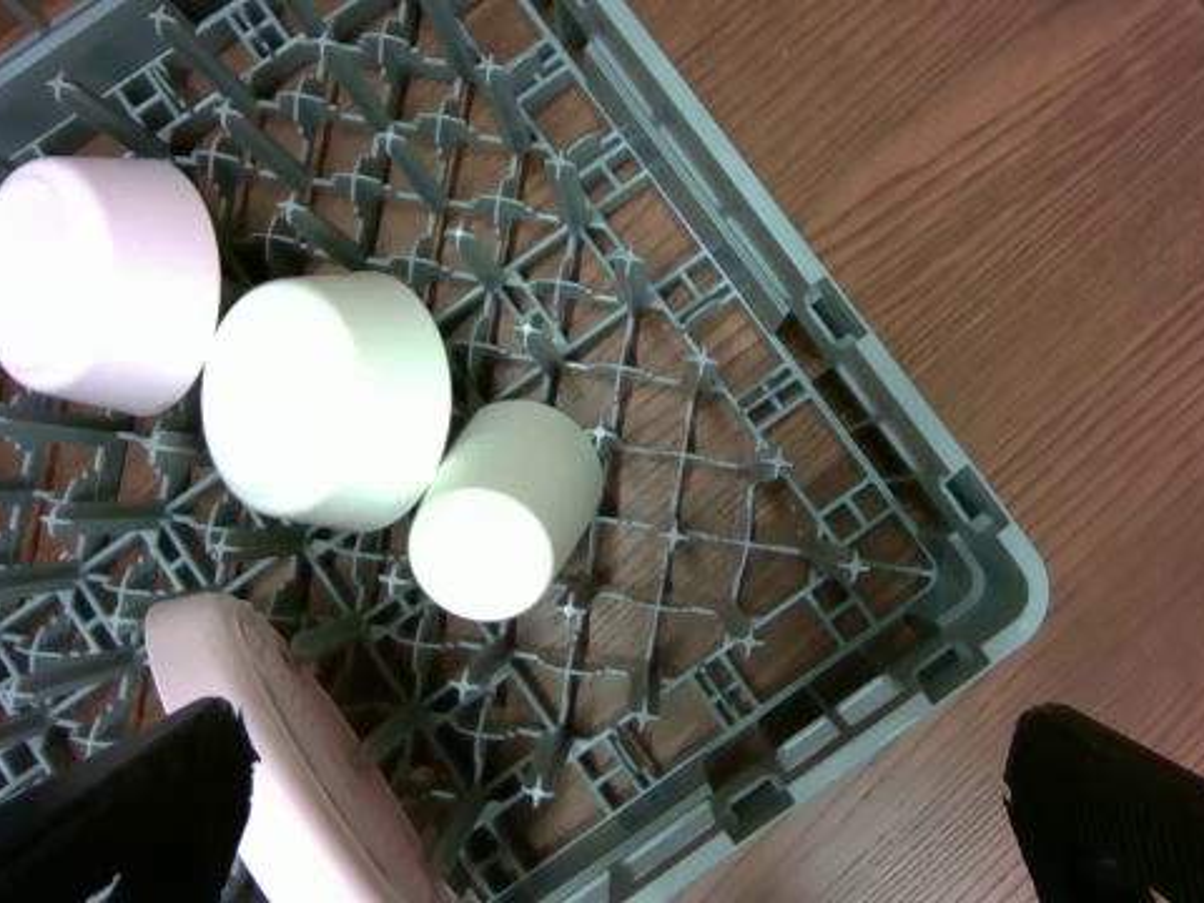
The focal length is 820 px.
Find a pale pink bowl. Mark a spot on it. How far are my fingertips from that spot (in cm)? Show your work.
Where the fingertips would meet: pixel (625, 747), depth ≈ 9.5 cm
Pale pink bowl: pixel (96, 247), depth ≈ 32.5 cm
Ahead = object depth - fingertip depth = 32.5 - 9.5 = 23.0 cm
Right of the fingertips ≈ -21.3 cm
Down from the fingertips ≈ -11.6 cm
Straight-line distance = √(ahead² + right² + down²) = √(23.0² + (-21.3)² + (-11.6)²) = 33.4 cm
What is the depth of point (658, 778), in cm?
40.7
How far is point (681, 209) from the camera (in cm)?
41.4
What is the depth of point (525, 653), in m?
0.409
